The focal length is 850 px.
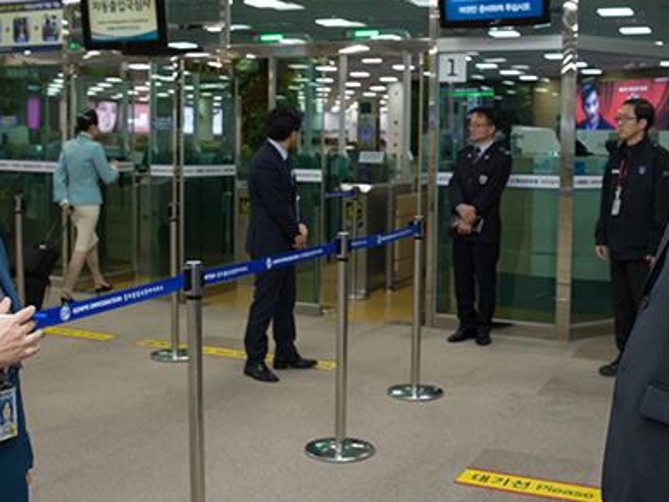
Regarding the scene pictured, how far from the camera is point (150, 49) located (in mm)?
8192

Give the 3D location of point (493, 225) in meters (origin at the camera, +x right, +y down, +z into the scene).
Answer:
(1.28, -0.21, 6.70)

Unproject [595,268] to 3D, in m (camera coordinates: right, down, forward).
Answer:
(2.24, 0.15, 7.15)

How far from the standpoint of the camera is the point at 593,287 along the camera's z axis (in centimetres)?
715

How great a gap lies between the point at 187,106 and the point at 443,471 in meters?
5.57

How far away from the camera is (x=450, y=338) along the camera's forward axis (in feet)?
22.5

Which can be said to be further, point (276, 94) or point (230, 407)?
point (276, 94)

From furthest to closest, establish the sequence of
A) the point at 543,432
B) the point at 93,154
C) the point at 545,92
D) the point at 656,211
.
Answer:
the point at 93,154 → the point at 545,92 → the point at 656,211 → the point at 543,432

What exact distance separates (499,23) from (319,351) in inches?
118

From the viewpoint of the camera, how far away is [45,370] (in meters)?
5.99

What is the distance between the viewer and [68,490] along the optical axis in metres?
3.91

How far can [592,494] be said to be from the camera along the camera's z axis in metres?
3.83

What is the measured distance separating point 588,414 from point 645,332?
3.79m

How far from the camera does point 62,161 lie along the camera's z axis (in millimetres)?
8100

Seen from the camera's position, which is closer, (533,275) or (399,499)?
(399,499)

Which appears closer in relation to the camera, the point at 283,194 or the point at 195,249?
the point at 283,194

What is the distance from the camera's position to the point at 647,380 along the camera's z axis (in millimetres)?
1391

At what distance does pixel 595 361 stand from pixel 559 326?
2.35 feet

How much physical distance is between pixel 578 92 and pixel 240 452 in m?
4.16

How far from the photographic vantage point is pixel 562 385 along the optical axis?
5.61 meters

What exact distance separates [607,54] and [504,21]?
3.01 ft

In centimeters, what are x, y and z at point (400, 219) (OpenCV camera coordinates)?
(72, -34, 905)

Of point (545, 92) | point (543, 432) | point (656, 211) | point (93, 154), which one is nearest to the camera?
point (543, 432)
